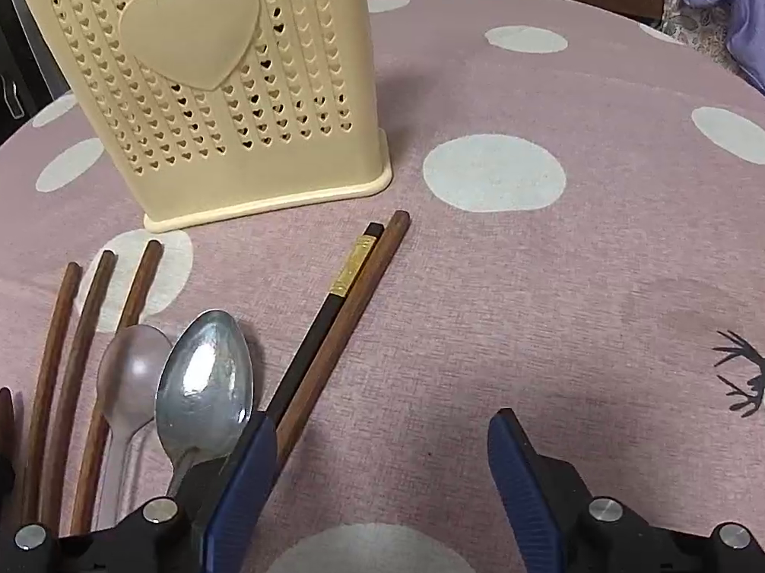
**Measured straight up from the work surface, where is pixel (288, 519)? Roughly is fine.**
approx. 0 millimetres

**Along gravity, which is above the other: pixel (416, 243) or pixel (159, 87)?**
pixel (159, 87)

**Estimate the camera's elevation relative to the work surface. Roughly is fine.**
approx. 140 millimetres

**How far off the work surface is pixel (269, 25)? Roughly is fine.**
approx. 92 millimetres

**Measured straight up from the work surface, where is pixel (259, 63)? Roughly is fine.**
approx. 76 millimetres

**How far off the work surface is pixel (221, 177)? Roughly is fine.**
approx. 24 millimetres

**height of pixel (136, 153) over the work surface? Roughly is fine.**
approx. 48 millimetres

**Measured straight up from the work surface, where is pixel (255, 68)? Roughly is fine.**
approx. 74 millimetres

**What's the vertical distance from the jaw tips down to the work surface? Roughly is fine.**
approx. 17 millimetres

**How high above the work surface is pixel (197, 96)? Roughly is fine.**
approx. 68 millimetres

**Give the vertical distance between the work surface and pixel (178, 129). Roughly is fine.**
approx. 52 millimetres

